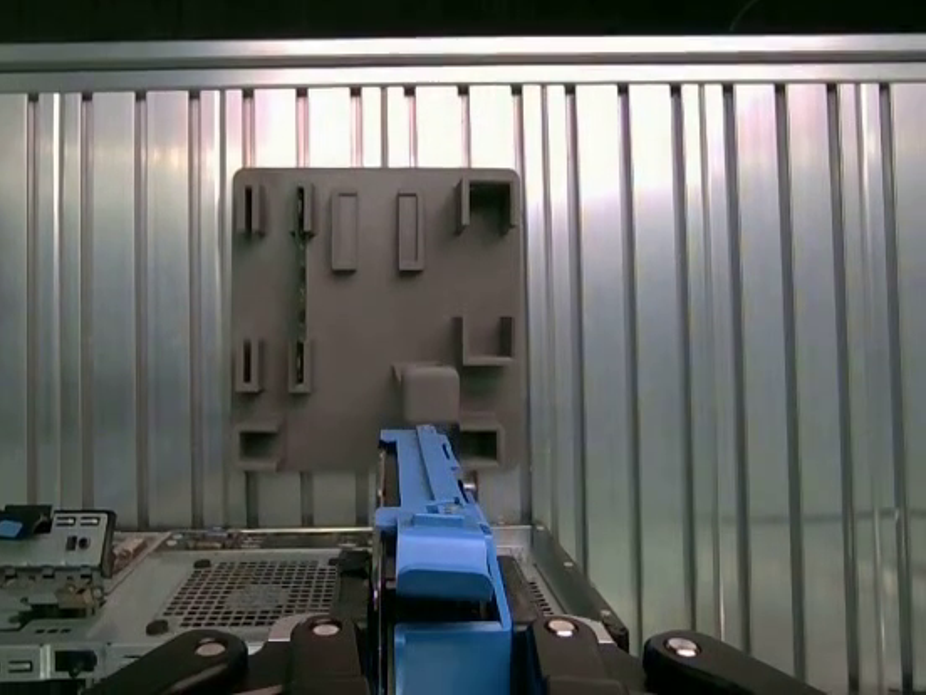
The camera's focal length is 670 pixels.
Can you estimate how wide the grey slotted fixture plate near (406,257) actually is?
204 mm
